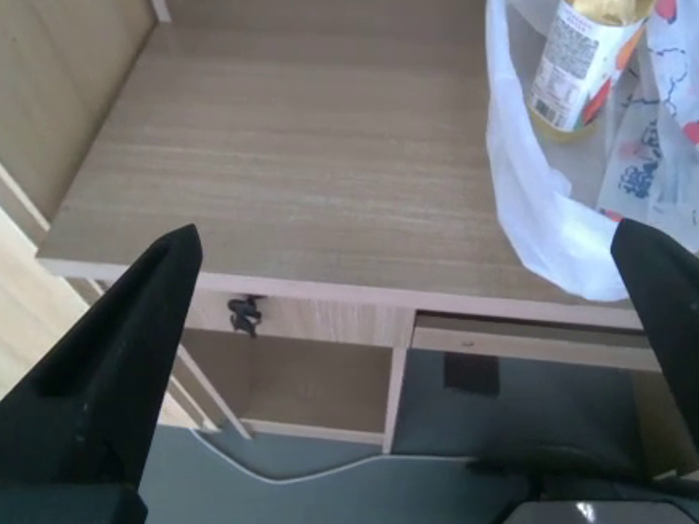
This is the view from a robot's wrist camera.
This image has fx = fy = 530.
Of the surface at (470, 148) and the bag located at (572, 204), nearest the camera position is the bag located at (572, 204).
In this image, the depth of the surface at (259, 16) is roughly 24.3 inches.
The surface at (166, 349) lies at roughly 4.3 inches from the camera.
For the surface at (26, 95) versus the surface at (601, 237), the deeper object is the surface at (26, 95).
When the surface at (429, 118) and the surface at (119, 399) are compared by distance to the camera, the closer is the surface at (119, 399).
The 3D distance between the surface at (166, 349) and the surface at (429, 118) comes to 18.0 inches.
